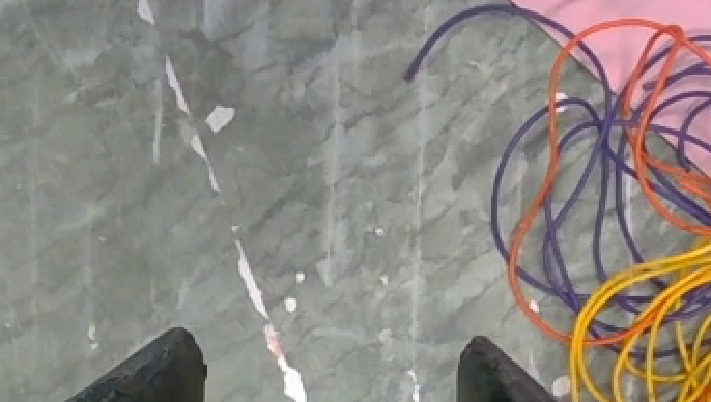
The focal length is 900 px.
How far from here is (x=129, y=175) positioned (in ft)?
0.86

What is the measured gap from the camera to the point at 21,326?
25.3 centimetres

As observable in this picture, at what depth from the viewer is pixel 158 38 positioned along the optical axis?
0.27 m

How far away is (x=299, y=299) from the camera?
0.900ft

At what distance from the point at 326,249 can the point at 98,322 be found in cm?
7.1

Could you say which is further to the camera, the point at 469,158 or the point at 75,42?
the point at 469,158

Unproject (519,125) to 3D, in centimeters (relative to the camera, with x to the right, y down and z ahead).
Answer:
(5.4, -2.5, 29.6)

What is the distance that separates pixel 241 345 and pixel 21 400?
2.52 inches

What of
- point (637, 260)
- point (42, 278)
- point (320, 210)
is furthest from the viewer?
point (637, 260)

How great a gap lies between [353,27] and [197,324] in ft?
0.34

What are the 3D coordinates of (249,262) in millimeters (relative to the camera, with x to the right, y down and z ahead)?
(-32, 19, 271)

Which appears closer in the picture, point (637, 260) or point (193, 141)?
point (193, 141)

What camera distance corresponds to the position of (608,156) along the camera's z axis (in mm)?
303

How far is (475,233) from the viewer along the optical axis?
290mm

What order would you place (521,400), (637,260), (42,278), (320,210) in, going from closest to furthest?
(521,400) → (42,278) → (320,210) → (637,260)

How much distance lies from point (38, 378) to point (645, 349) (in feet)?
0.64

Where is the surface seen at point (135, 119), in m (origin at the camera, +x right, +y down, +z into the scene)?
(-0.064, -0.024, 0.264)

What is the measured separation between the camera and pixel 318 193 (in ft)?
0.91

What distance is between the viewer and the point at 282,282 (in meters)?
0.27

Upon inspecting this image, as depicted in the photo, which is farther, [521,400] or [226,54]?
[226,54]

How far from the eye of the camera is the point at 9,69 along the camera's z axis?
25.5 centimetres

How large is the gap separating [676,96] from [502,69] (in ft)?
0.19

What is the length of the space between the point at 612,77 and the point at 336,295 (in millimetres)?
120
